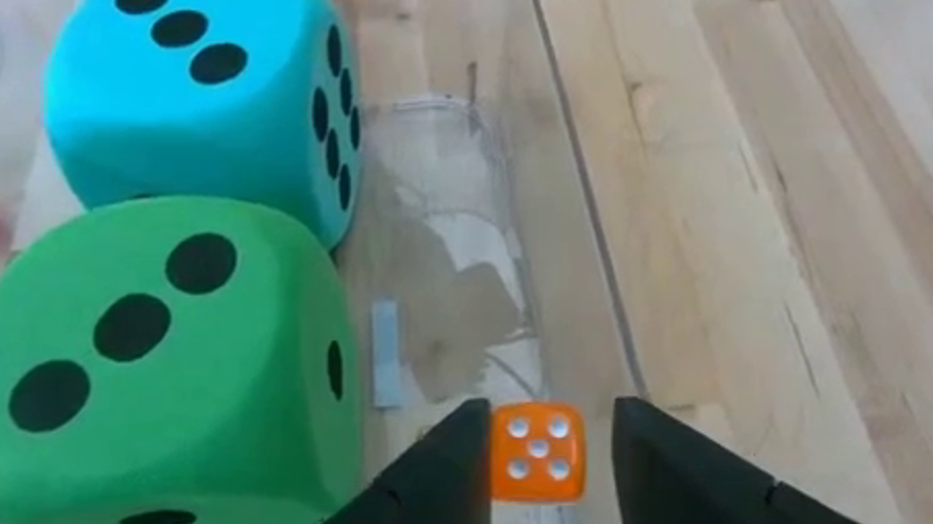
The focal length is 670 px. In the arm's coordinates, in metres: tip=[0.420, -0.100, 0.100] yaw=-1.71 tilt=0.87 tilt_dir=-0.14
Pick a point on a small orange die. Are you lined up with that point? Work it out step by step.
Small orange die: pixel (537, 450)
Spot straight below the gripper: (556, 421)
Gap right in the image ≈ -0.003 m
Gap up in the image ≈ -0.006 m
Image right, in the arm's axes = (cos(yaw), sin(yaw)) = (cos(-1.71), sin(-1.71)) = (-0.139, -0.990)
Image up, in the arm's axes = (-sin(yaw), cos(yaw)) = (0.990, -0.139)
Move = gap right × image right + gap up × image up = -0.003 × (-0.139, -0.990) + (-0.006) × (0.990, -0.139) = (-0.006, 0.004) m
New position = tip + move = (0.420, -0.100) + (-0.006, 0.004) = (0.414, -0.096) m
Distance to move = √((-0.006)² + 0.004²) = 0.007 m
Lined up (within 0.02 m)? 0.007 < 0.02, so yes
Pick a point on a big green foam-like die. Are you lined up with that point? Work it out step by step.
Big green foam-like die: pixel (139, 393)
Spot straight below the gripper: (556, 421)
Gap right in the image ≈ -0.087 m
Gap up in the image ≈ 0.017 m
Image right, in the arm's axes = (cos(yaw), sin(yaw)) = (cos(-1.71), sin(-1.71)) = (-0.139, -0.990)
Image up, in the arm's axes = (-sin(yaw), cos(yaw)) = (0.990, -0.139)
Move = gap right × image right + gap up × image up = -0.087 × (-0.139, -0.990) + 0.017 × (0.990, -0.139) = (0.029, 0.084) m
New position = tip + move = (0.420, -0.100) + (0.029, 0.084) = (0.449, -0.016) m
Distance to move = √(0.029² + 0.084²) = 0.089 m
Lined up (within 0.02 m)? 0.089 ≥ 0.02, so no
